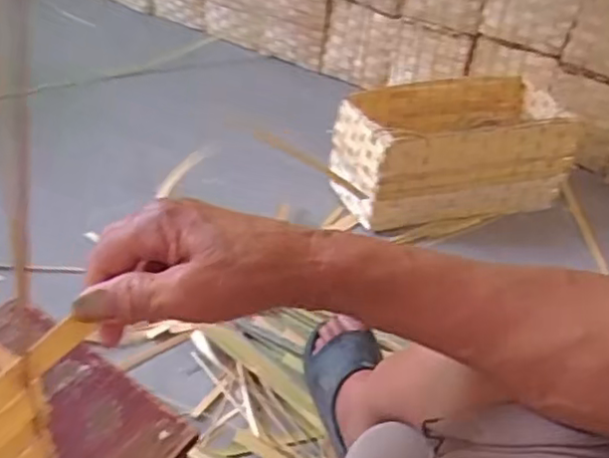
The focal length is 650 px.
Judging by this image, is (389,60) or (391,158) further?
(389,60)

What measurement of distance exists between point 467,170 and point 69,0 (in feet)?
4.591

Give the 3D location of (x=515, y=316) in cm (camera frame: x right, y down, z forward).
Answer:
(10.3, 4.2, 31.5)

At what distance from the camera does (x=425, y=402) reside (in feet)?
1.416

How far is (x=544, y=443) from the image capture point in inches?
12.75

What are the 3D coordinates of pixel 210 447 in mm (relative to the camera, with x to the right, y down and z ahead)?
(-127, 294, 869)

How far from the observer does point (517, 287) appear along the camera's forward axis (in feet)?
1.063

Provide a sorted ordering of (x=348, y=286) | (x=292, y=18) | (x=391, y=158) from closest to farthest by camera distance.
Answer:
(x=348, y=286) → (x=391, y=158) → (x=292, y=18)

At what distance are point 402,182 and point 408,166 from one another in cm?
3.9

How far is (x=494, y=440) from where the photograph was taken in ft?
1.098

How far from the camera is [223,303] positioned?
1.037 ft

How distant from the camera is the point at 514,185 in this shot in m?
1.246

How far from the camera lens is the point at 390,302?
1.054ft

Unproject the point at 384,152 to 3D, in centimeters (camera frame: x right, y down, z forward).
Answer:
(13.6, -12.9, 109.7)

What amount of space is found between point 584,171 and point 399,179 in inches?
19.25

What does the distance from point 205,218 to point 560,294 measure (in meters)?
0.182

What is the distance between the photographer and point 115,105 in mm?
1508

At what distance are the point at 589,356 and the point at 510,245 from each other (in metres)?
1.060

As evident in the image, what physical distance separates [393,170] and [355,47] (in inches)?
21.80

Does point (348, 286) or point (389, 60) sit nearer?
point (348, 286)

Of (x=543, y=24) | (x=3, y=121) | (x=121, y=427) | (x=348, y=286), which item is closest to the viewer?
(x=348, y=286)

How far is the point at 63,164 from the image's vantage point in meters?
1.494

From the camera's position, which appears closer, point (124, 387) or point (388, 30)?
point (124, 387)
